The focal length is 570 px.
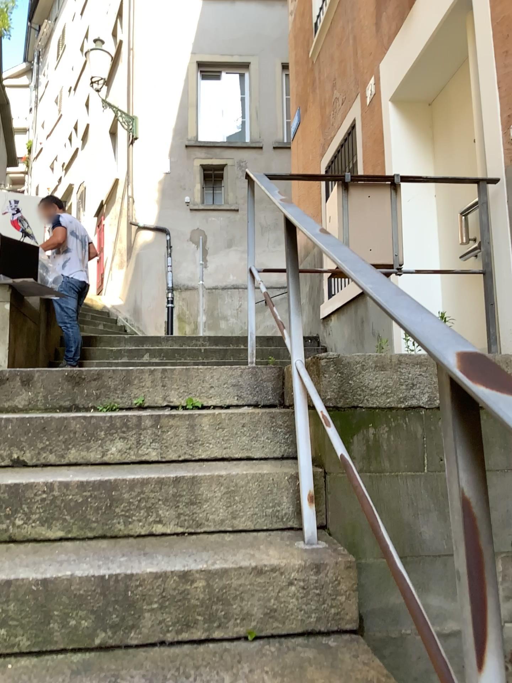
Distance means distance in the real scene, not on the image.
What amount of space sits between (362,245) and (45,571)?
6.24 feet

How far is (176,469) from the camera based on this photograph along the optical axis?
1.73m

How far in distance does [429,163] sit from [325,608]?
354 cm

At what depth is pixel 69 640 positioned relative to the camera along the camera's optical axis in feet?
4.13

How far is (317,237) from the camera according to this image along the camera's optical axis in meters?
1.31

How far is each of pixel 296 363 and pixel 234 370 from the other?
0.92 metres

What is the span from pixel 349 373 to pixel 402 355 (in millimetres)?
187

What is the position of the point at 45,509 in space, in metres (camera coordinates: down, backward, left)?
(0.47, -1.59, 0.59)

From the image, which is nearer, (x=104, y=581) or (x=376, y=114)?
(x=104, y=581)

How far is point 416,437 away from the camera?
1712 millimetres

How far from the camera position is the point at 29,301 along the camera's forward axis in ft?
13.5

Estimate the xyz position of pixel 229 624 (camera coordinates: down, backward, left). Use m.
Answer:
(0.66, -1.32, 0.06)

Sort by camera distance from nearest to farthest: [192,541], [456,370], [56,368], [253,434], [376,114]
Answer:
[456,370] < [192,541] < [253,434] < [56,368] < [376,114]

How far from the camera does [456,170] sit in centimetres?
370

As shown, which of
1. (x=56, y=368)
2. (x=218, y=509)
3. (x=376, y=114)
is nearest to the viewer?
(x=218, y=509)

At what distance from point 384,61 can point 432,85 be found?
39 cm

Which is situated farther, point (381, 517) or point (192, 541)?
point (381, 517)

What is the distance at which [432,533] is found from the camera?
1.65 meters

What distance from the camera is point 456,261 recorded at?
3678mm

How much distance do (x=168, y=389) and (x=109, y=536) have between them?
30.5 inches

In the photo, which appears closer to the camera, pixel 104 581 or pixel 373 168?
pixel 104 581

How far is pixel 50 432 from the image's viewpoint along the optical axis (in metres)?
1.91

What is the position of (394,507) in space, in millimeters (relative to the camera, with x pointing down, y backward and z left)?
(498, -1693, -409)
